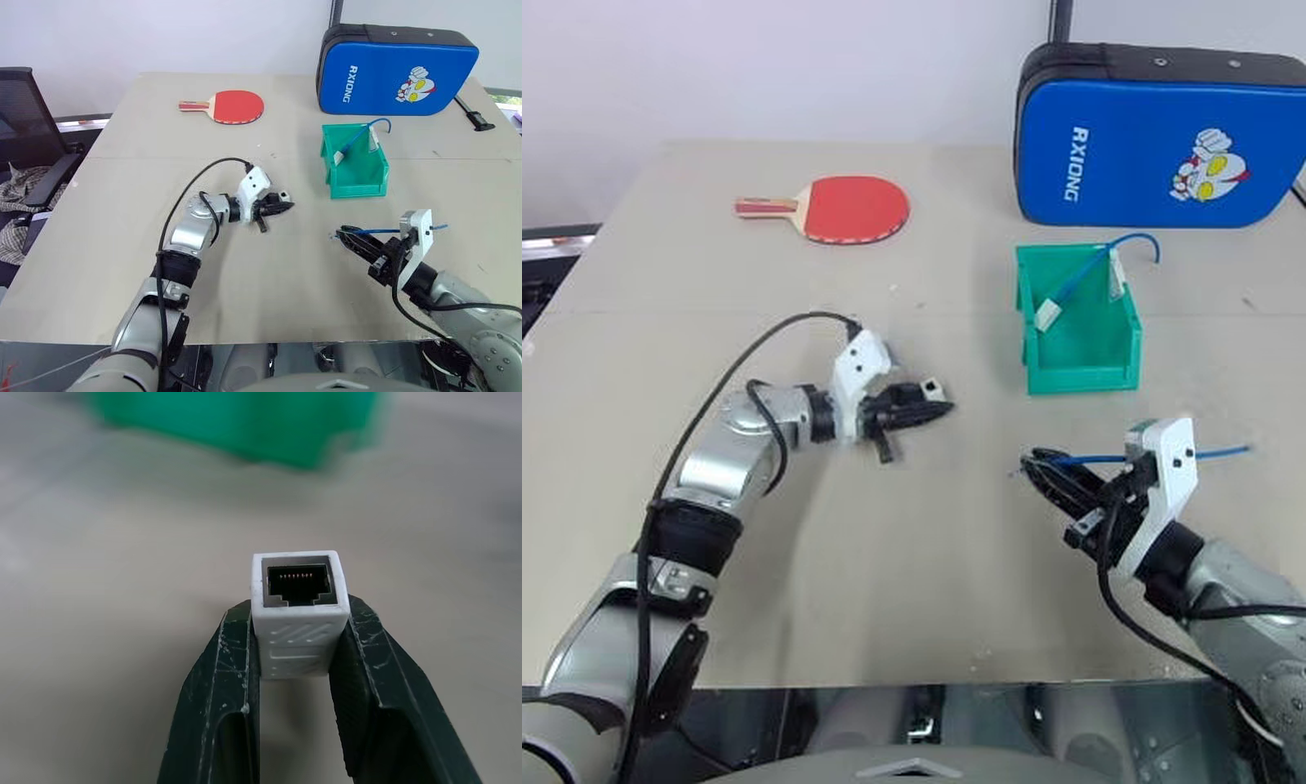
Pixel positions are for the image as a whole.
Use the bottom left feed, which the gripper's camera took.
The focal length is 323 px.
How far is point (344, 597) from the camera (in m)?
0.071
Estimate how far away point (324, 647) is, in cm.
7.9
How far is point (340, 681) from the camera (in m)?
0.075
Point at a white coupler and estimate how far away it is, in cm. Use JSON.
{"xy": [298, 607], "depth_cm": 7.1}
